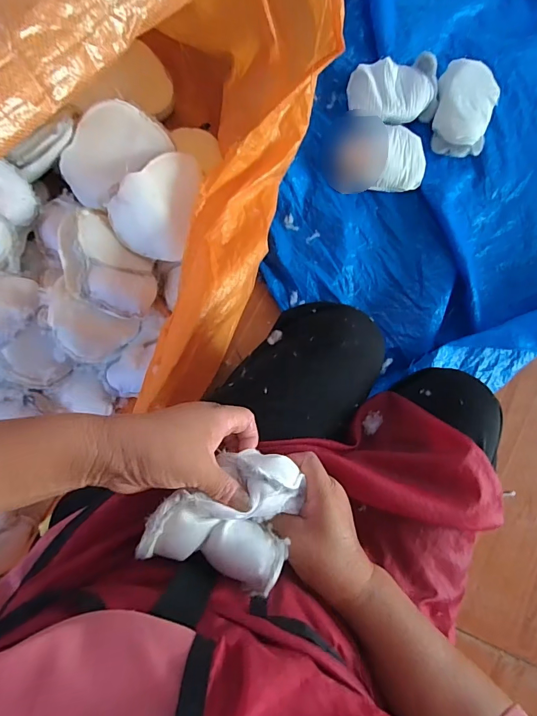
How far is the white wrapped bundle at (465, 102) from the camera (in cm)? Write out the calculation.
Opposite edges: (473, 59), (458, 158)
Actual span ≈ 20.5 cm
Span in pixels = √((473 - 458)² + (158 - 59)²) = 100 px
Focal length ≈ 400 px
Distance from the camera = focal length × actual span / span in pixels = 400 × 20.5 / 100 = 82.0 cm
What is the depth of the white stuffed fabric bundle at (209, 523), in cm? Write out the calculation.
Opposite edges: (148, 517), (287, 559)
Actual span ≈ 11.7 cm
Span in pixels = √((287 - 148)² + (559 - 517)²) = 145 px
Distance from the camera = focal length × actual span / span in pixels = 400 × 11.7 / 145 = 32.3 cm
